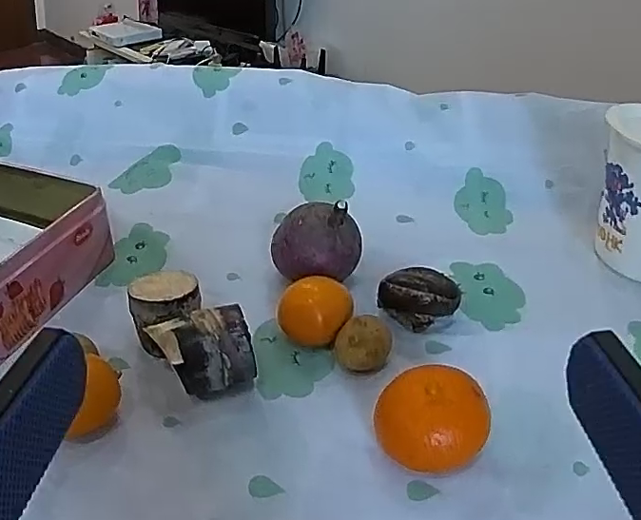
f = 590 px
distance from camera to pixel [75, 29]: 335.4 cm
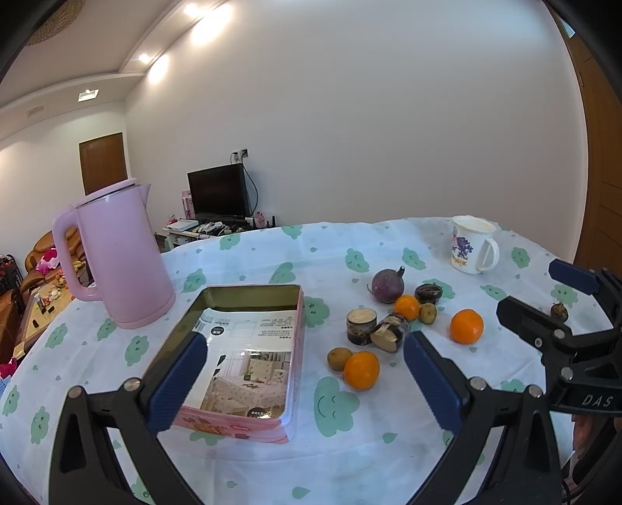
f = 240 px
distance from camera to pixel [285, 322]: 31.6 cm
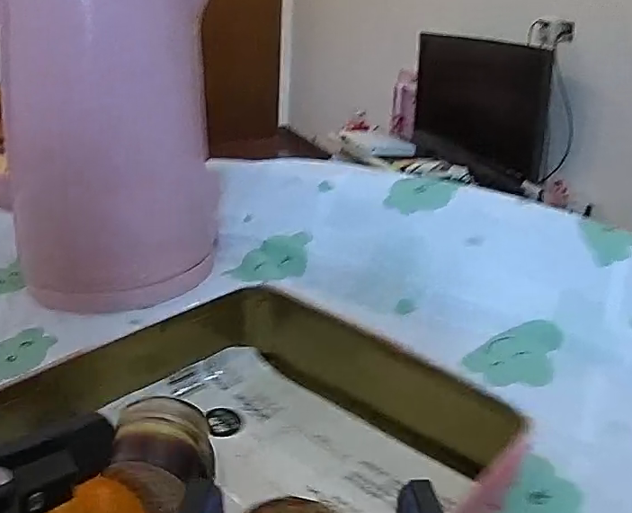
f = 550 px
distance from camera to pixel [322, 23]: 350.2 cm
